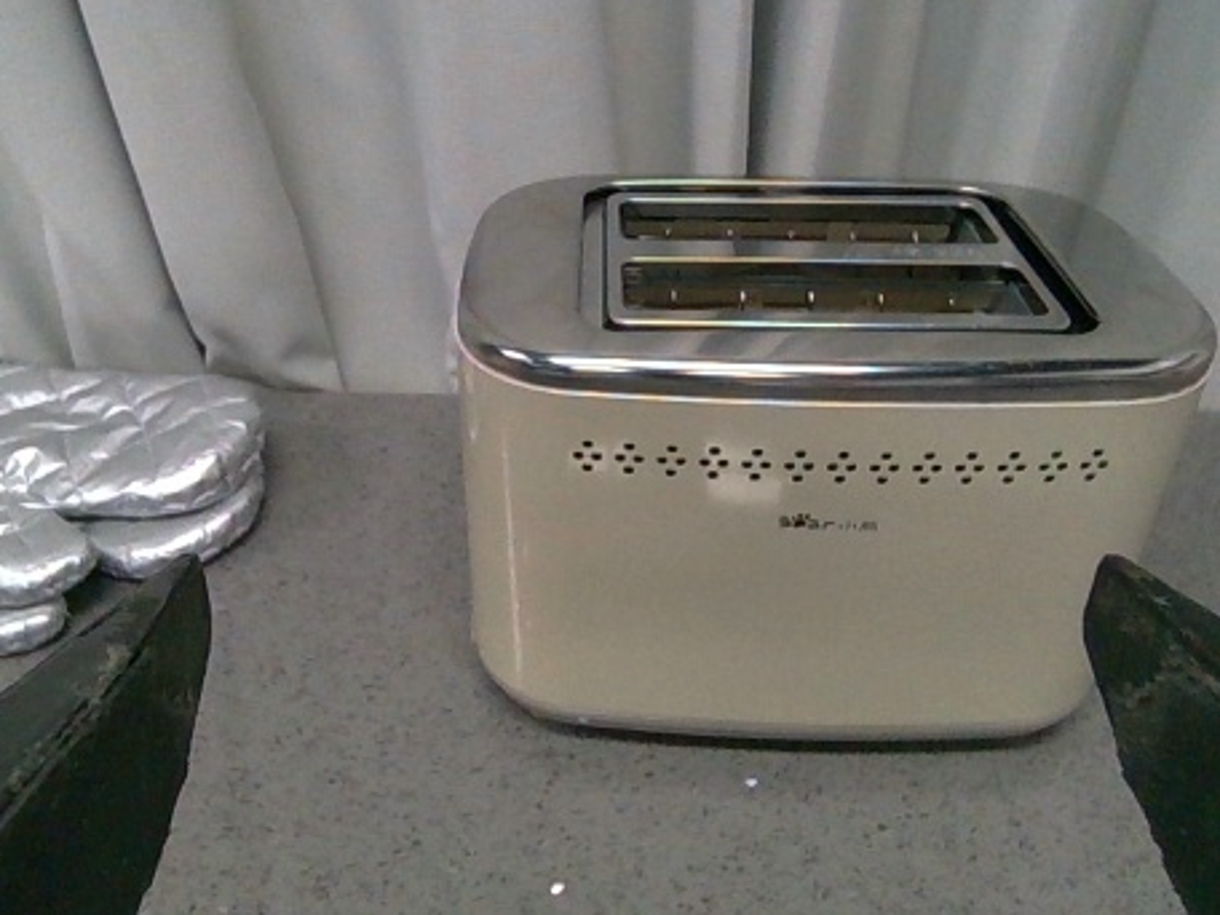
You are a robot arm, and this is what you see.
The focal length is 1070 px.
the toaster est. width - 23 cm.
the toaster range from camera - 33 cm.
